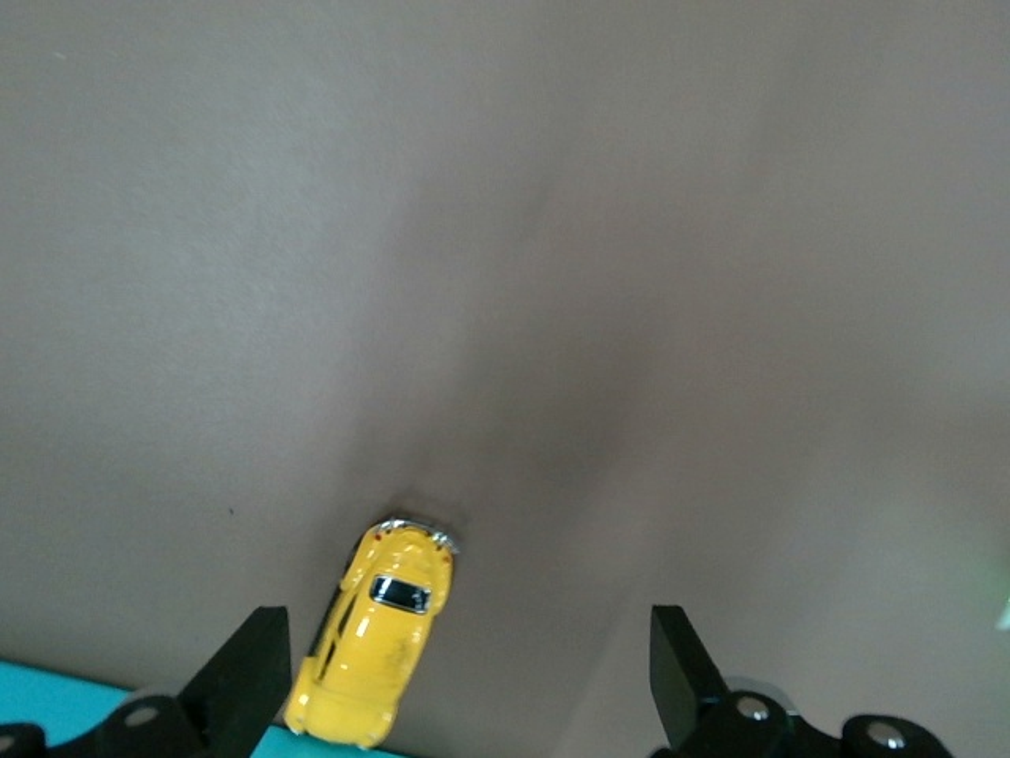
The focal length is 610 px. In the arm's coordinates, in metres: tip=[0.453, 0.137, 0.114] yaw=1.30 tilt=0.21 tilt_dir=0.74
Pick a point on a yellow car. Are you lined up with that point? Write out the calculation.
Yellow car: pixel (355, 671)
Where the gripper would land: (439, 467)
Gap right in the image: about -0.041 m
Gap up in the image: about -0.079 m
Image right, in the arm's axes = (cos(yaw), sin(yaw)) = (cos(1.30), sin(1.30)) = (0.267, 0.964)
Image up, in the arm's axes = (-sin(yaw), cos(yaw)) = (-0.964, 0.267)
Move = gap right * image right + gap up * image up = -0.041 * (0.267, 0.964) + (-0.079) * (-0.964, 0.267) = (0.065, -0.061) m
New position = tip + move = (0.453, 0.137) + (0.065, -0.061) = (0.518, 0.076) m
Distance to move = sqrt(0.065^2 + (-0.061)^2) = 0.089 m
Lined up (within 0.02 m)? 0.089 >= 0.02, so no
